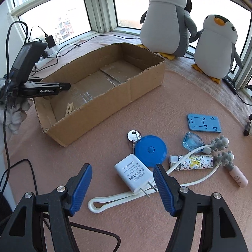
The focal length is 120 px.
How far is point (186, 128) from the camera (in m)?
0.200
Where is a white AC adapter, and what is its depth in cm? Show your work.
Location: (133, 174)
Edge pixels: (125, 183), (146, 166)
Span in the image = sqrt((146 - 125)**2 + (183 - 166)**2) = 27 px
True span ~ 3.5 cm
Distance = focal length * true span / span in the image = 120 * 3.5 / 27 = 15.6 cm
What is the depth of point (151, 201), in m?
0.154
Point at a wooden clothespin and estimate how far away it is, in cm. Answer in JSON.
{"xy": [69, 108], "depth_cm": 22.8}
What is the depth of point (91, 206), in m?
0.148
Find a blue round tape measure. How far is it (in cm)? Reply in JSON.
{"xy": [150, 150], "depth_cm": 17.6}
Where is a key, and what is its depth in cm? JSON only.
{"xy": [133, 136], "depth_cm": 20.1}
